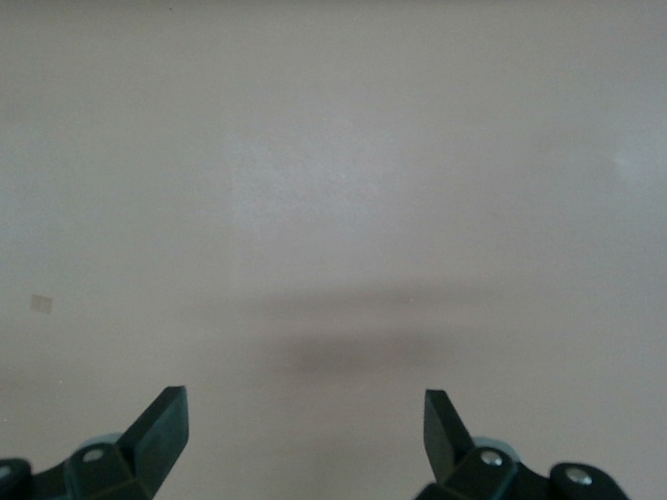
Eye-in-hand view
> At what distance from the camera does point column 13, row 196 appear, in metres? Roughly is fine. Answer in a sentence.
Point column 13, row 196 lies at roughly 0.56 m from the camera.
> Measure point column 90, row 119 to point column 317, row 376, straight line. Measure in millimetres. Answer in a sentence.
The segment joining point column 90, row 119 and point column 317, row 376 has a length of 479 mm.
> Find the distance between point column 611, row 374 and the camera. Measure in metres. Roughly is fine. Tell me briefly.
Point column 611, row 374 sits 0.58 m from the camera.
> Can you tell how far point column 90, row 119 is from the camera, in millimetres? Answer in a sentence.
Point column 90, row 119 appears at a camera distance of 552 mm.
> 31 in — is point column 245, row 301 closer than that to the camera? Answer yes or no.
Yes
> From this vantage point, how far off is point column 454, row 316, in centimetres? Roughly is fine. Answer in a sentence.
The estimated depth of point column 454, row 316 from the camera is 57 cm.
